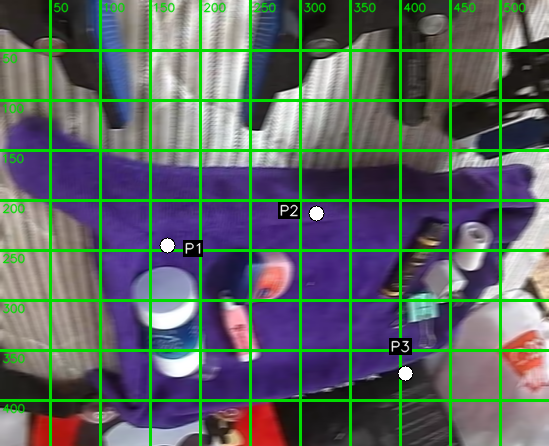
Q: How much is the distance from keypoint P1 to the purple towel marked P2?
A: 8.3 cm
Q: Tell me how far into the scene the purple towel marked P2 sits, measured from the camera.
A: 18.0 cm
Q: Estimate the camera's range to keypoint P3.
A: 41.2 cm
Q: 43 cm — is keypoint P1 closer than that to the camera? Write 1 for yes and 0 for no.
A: 1
